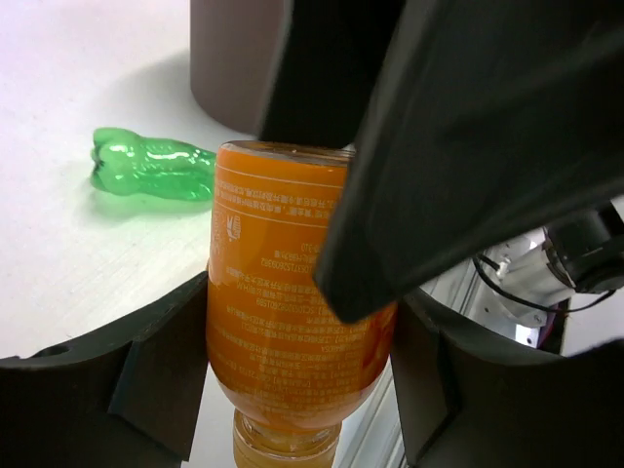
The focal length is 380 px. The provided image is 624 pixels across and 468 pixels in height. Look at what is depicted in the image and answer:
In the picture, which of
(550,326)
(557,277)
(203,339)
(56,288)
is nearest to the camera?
(203,339)

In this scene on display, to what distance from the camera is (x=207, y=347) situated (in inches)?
4.91

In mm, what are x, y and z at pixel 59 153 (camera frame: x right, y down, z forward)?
(-256, -86, 378)

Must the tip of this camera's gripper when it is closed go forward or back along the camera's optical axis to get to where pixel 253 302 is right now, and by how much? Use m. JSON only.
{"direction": "back", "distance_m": 0.048}

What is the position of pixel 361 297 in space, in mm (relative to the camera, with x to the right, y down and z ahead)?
(8, 10, 68)

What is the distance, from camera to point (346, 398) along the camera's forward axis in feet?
0.36

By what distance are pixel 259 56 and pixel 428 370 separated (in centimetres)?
36.6

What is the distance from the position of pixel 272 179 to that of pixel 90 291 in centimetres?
29.5

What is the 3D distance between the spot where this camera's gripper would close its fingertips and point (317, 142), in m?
0.06

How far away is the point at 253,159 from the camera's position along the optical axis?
9.5 centimetres

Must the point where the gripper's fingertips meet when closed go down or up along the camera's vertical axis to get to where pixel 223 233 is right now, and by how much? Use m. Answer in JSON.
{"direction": "up", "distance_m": 0.018}

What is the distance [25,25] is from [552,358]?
2.010 ft

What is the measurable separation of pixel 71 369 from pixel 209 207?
353 mm

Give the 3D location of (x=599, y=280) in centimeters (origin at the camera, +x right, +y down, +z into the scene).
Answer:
(26.9, 3.9, 35.6)

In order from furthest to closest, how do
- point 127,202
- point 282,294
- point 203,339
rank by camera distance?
point 127,202 > point 203,339 > point 282,294

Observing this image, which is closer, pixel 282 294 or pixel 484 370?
pixel 484 370

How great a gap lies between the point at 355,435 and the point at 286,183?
303mm

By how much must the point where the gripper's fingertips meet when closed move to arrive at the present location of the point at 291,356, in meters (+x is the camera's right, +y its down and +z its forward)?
(-0.001, 0.015, -0.047)

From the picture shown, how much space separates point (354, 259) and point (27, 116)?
18.22 inches

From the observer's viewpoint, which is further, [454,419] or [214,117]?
[214,117]

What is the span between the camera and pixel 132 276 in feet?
1.11

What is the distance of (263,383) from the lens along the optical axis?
0.348 feet

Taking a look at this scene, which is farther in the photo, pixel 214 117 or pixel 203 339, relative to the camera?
pixel 214 117

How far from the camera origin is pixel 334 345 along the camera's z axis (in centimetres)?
10.3

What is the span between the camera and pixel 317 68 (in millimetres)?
143

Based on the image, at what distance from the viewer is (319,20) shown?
0.14m

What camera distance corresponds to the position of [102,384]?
0.07 m
